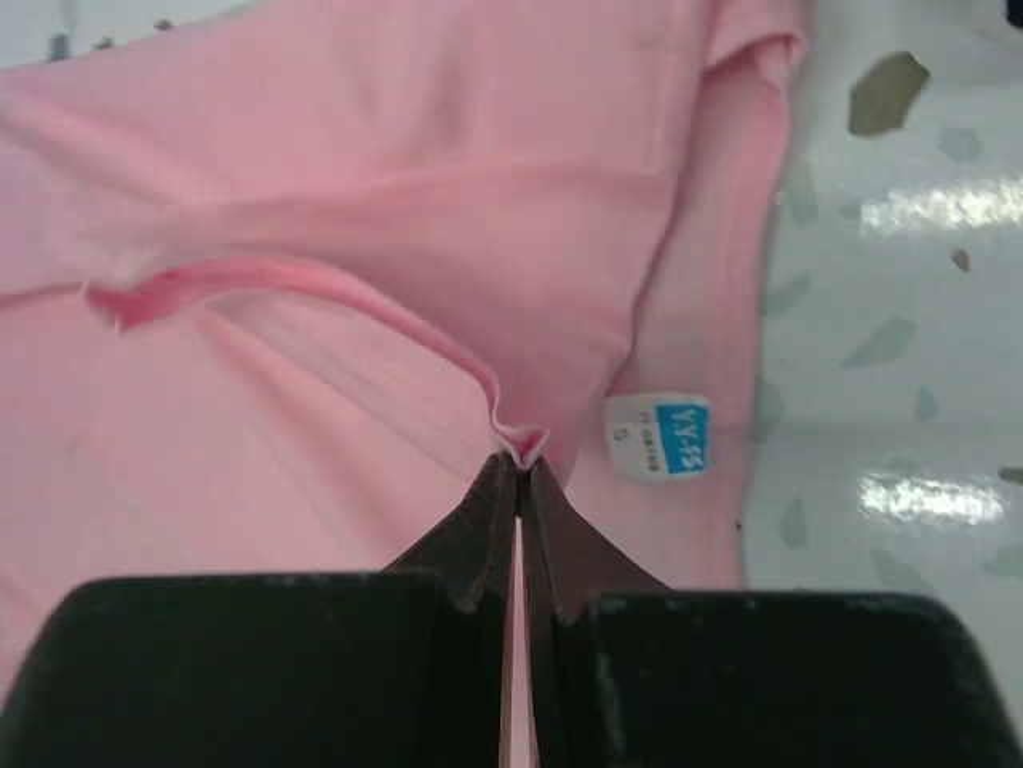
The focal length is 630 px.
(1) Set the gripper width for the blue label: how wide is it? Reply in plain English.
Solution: My estimate is 1.2 centimeters.
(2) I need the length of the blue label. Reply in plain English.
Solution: around 1.9 centimeters
